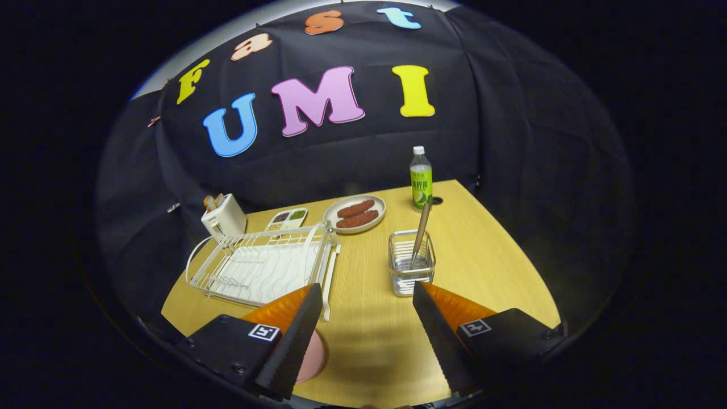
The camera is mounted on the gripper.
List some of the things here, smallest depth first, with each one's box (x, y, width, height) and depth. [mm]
- wire utensil basket: [388, 229, 48, 68], 300 mm
- white dish rack: [185, 222, 156, 100], 431 mm
- green plastic bottle: [410, 146, 23, 64], 469 mm
- white toaster: [201, 194, 45, 49], 529 mm
- brown sausage: [336, 210, 43, 18], 550 mm
- pink letter M: [271, 66, 94, 71], 570 mm
- brown sausage: [337, 199, 37, 19], 605 mm
- white round plate: [323, 195, 63, 39], 607 mm
- yellow letter I: [392, 65, 43, 52], 640 mm
- white divided sauce dish: [264, 207, 43, 24], 641 mm

